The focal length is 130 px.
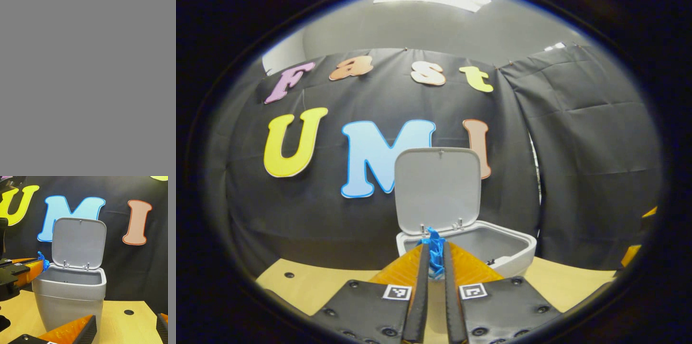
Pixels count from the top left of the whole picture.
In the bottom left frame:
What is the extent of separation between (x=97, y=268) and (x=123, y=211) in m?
0.41

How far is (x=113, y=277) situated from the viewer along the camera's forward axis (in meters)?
0.74

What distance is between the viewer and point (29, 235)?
695 millimetres

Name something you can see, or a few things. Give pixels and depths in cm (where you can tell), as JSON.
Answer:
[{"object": "paper", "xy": [46, 266]}, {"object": "grey desktop bin", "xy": [69, 298], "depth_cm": 31.2}]

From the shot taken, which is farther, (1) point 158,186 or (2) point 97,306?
(1) point 158,186

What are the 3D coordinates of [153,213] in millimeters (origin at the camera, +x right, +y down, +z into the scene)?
(399, -331, 648)

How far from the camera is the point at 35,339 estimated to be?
0.264 ft

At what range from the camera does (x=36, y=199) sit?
65.5 centimetres

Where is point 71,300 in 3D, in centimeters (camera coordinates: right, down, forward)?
(-3.8, 11.5, 31.3)

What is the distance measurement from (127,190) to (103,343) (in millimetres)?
872

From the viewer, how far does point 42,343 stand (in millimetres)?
78

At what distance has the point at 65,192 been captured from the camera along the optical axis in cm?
64.3

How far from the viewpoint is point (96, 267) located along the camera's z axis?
1.614 feet

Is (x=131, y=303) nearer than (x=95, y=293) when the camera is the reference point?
No

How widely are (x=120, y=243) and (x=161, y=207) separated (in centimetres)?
38.8

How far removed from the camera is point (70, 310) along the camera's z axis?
321 millimetres

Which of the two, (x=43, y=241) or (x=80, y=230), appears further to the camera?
(x=43, y=241)

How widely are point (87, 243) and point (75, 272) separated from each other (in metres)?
0.14
